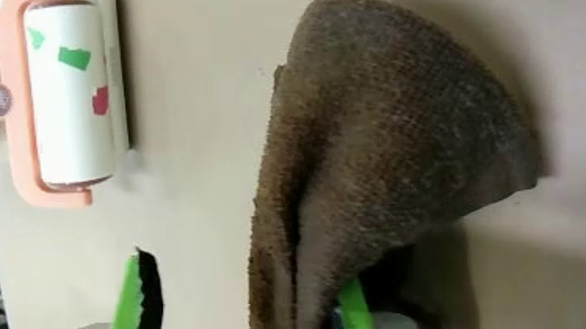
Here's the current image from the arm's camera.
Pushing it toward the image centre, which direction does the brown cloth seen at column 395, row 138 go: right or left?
Left.

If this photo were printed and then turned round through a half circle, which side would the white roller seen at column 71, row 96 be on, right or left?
Right.

